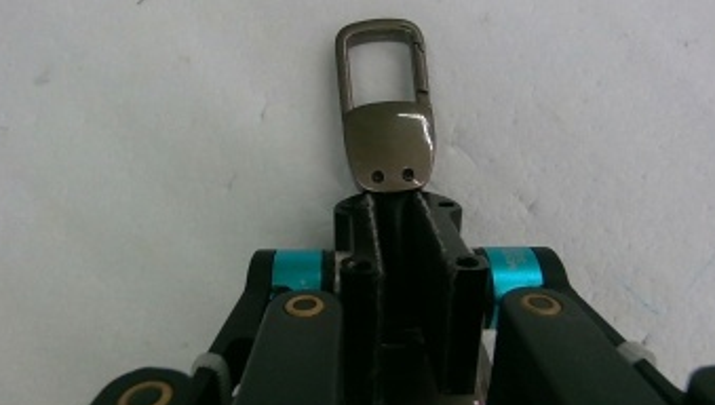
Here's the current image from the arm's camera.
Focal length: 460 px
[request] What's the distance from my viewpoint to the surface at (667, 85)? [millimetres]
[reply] 115 millimetres
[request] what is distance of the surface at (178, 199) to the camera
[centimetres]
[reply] 11.1 centimetres
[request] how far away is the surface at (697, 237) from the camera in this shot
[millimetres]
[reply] 112 millimetres
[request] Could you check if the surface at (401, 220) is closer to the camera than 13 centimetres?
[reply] yep
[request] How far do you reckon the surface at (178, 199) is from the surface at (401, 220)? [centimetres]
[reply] 5.7 centimetres
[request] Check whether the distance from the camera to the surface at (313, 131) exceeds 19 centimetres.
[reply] nope
